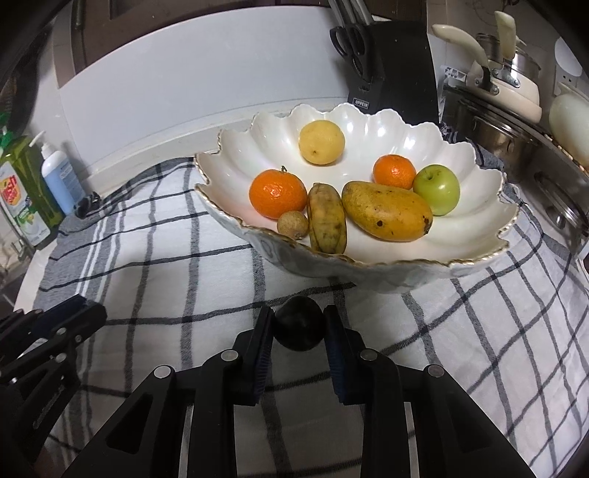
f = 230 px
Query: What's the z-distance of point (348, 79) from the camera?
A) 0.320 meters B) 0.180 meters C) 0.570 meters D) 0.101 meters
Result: A)
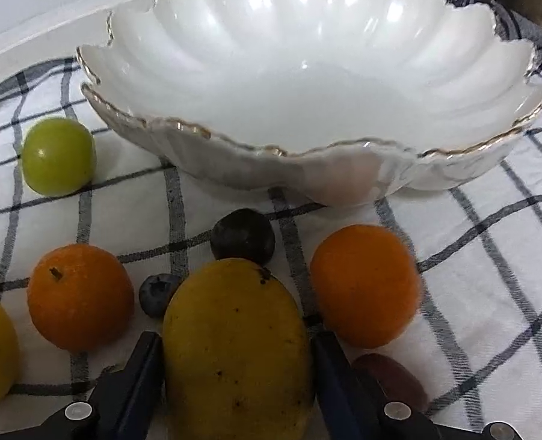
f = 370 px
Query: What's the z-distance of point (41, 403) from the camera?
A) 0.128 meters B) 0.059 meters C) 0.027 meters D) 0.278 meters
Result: A)
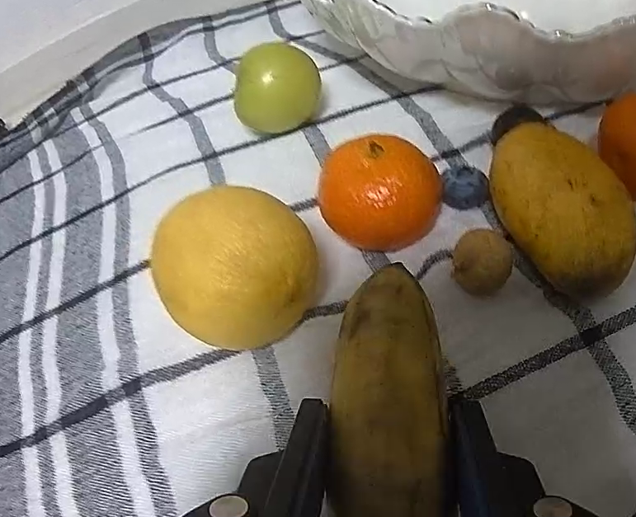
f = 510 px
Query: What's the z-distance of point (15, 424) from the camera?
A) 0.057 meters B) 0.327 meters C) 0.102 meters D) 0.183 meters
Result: D)
